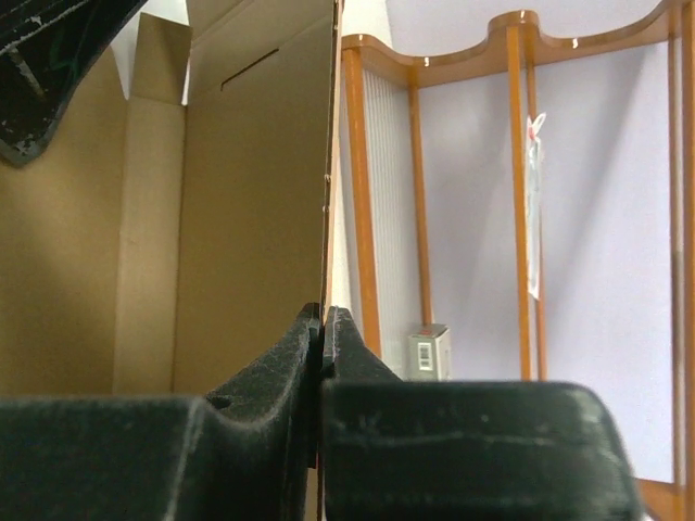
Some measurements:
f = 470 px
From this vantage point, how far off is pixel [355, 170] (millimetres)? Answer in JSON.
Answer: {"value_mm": 439}
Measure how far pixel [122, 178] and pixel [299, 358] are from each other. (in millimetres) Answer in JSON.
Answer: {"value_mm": 183}
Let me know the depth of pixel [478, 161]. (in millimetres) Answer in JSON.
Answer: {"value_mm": 595}
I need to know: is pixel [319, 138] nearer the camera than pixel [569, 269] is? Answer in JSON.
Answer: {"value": true}
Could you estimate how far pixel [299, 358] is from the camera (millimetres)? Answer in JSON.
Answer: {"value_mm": 98}
